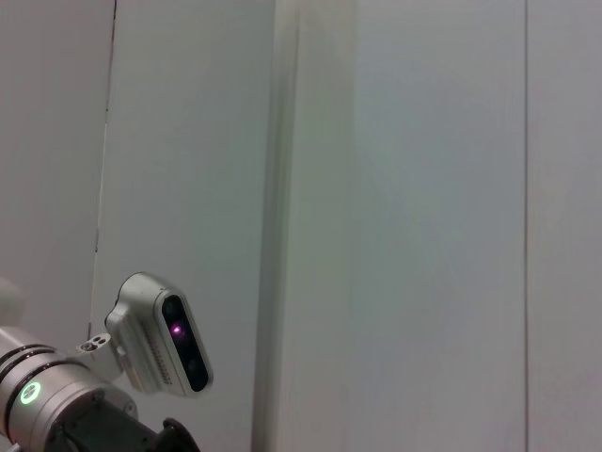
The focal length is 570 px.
Which sits in front relative to the camera, pixel (380, 179) or pixel (38, 325)?
Options: pixel (38, 325) | pixel (380, 179)
pixel (380, 179)
Who's farther from the camera here, pixel (345, 212) or pixel (313, 52)?
Options: pixel (313, 52) | pixel (345, 212)
pixel (313, 52)
How far is pixel (347, 264) from where the picture was taken?
Options: 43.1 cm | 82.0 cm
82.0 cm
Estimate the camera's range to pixel (556, 245).
Options: 47.7 cm | 149.8 cm | 265.5 cm | 84.6 cm
47.7 cm
How far back from the lens is pixel (271, 318)?
Options: 111.7 cm | 191.8 cm
111.7 cm
Estimate how far pixel (345, 212) lies from pixel (313, 52) in the physical scene.
Options: 58.2 cm | 31.4 cm
31.4 cm
Could you work out the distance between pixel (271, 318) and pixel (347, 264)?
Options: 107.8 cm | 61.2 cm | 19.7 cm | 34.7 cm
34.7 cm
